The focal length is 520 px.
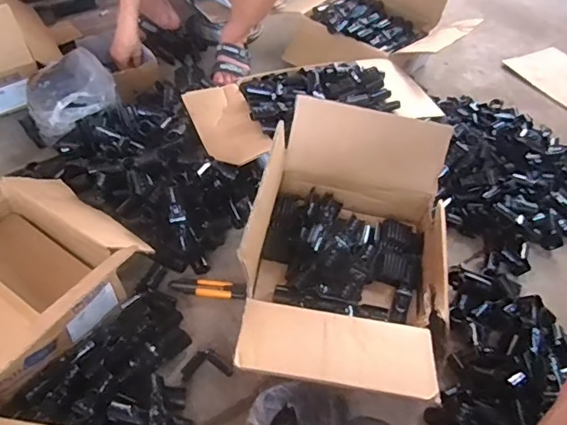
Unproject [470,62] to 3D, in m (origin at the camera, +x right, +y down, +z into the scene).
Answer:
(0.588, -0.472, 1.623)

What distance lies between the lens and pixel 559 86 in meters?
1.59

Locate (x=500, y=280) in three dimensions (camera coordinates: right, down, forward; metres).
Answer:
(0.419, 0.131, 0.999)

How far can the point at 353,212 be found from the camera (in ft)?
3.38

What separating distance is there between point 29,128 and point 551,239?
4.055 ft

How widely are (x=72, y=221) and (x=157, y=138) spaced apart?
0.28m

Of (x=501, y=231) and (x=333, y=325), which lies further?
(x=501, y=231)

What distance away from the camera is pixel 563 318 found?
1.02 metres

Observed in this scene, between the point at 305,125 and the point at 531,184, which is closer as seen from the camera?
the point at 305,125

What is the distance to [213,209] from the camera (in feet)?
3.38

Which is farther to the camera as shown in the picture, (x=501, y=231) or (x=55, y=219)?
(x=501, y=231)

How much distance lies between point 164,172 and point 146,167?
0.04m

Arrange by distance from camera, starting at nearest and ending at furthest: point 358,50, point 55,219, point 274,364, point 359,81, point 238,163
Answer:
point 274,364 < point 55,219 < point 238,163 < point 359,81 < point 358,50

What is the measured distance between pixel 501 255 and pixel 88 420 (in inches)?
32.20

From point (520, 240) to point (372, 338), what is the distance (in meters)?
0.48

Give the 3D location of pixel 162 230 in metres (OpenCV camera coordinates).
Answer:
(-0.231, 0.034, 0.990)

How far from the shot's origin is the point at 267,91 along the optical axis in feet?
3.80

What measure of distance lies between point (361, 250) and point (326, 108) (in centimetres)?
27.3

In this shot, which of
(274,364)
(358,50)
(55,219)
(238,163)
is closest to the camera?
(274,364)

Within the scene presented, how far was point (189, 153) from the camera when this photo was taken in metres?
1.09

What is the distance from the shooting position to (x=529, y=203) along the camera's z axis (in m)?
1.13

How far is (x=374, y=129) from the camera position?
0.94m

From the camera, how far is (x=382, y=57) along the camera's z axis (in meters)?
1.39
